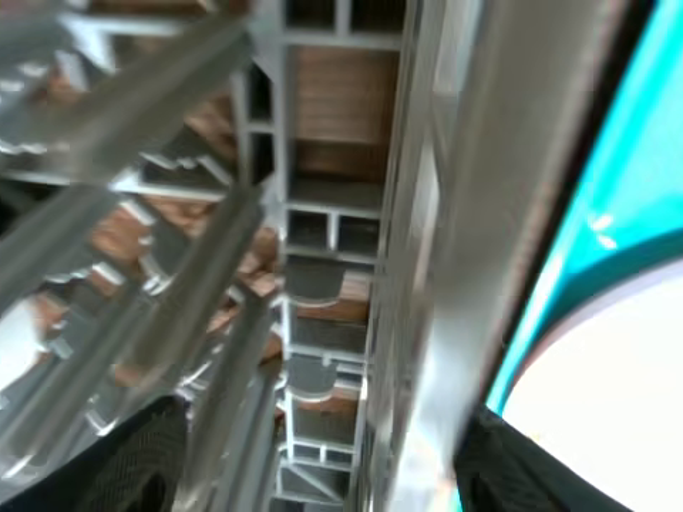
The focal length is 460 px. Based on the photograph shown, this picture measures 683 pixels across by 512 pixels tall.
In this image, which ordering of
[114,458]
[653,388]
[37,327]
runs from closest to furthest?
1. [114,458]
2. [37,327]
3. [653,388]

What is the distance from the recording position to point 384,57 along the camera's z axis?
135 mm

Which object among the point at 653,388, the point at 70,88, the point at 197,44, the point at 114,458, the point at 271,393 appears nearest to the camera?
the point at 114,458

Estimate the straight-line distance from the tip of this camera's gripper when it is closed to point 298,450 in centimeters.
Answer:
15.8

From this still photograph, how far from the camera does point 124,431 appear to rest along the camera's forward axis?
0.240 feet

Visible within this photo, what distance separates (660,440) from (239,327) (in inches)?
7.59

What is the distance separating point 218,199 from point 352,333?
8.1cm

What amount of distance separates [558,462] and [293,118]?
118 mm

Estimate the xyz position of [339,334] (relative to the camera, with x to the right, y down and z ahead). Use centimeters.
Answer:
(-0.1, 3.3, 19.6)

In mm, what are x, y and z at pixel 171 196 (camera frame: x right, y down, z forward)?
(-60, -21, 161)

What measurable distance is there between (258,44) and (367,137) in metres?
0.044

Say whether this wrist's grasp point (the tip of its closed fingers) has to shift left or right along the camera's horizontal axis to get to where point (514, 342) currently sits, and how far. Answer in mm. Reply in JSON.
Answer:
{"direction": "right", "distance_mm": 78}

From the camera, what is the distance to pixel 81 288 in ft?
0.676

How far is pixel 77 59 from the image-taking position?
0.136m

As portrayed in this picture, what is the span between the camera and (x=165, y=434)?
0.083 m

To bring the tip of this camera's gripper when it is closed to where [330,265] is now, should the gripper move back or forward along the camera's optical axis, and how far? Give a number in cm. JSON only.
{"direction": "forward", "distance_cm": 7.8}

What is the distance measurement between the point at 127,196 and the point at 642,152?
16.9 centimetres

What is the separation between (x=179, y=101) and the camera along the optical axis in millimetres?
100

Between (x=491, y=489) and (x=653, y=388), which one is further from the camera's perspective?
(x=653, y=388)

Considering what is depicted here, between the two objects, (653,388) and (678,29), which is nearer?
(678,29)

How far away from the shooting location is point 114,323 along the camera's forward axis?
174 mm

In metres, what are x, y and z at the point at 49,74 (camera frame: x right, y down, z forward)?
(-0.090, -0.056, 0.138)

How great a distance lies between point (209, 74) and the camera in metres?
0.111

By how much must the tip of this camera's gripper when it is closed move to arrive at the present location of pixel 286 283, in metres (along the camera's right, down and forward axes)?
(-0.015, -0.024, 0.074)

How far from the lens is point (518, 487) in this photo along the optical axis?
6.8 cm

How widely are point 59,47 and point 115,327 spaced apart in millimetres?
99

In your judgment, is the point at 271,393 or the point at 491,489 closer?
the point at 491,489
